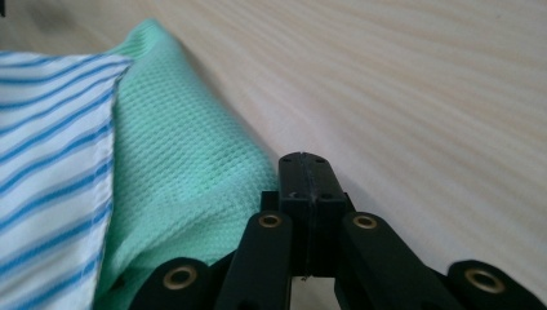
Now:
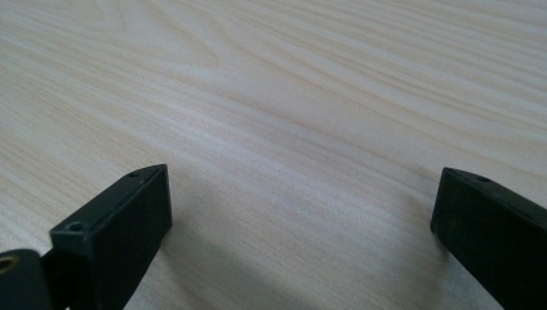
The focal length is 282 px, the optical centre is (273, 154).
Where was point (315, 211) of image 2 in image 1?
out of view
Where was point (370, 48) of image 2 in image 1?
[503, 220]
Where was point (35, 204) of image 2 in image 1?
out of view
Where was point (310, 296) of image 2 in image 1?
out of view
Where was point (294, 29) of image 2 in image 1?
[404, 169]
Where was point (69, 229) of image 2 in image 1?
on the gripper
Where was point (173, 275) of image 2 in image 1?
out of view
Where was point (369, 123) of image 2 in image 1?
out of view
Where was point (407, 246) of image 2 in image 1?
out of view
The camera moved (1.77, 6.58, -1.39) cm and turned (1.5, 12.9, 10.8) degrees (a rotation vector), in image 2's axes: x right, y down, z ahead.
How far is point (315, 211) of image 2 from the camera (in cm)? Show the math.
In image 1: out of view, so can't triangulate
Estimated depth: about 10.0 cm
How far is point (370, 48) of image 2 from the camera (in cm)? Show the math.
In image 1: (503, 220)
Lens distortion: small
Corrected for the turn = (503, 220) rotated by (-1.5, -12.9, -10.8) degrees = (421, 185)
Shift in y = 185 - 48 = 137 px
Pixels from centre = 185 - 154 = 31 px
Depth = (focal length * move down - pixels from centre * move ahead) / shift = (282 * 6.58 - 31 * (-1.39)) / 137 = (1855.56 - (-43.09)) / 137 = 1898.65 / 137 = 13.9 cm
